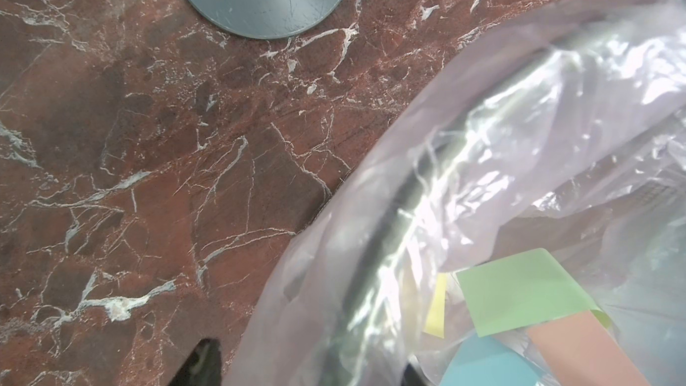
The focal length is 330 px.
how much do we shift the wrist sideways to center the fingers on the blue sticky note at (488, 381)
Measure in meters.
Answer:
Looks like 0.139 m to the right.
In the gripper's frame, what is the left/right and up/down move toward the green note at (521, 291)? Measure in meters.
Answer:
The gripper should go 0.138 m to the right and 0.068 m down.
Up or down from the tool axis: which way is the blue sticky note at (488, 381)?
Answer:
It's down in the gripper's frame.
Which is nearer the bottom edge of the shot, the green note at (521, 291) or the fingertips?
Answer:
The fingertips are nearer the bottom of the shot than the green note at (521, 291).
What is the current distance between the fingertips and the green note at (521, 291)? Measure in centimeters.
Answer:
17.6 cm away.
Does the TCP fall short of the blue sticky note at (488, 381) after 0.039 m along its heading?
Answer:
yes
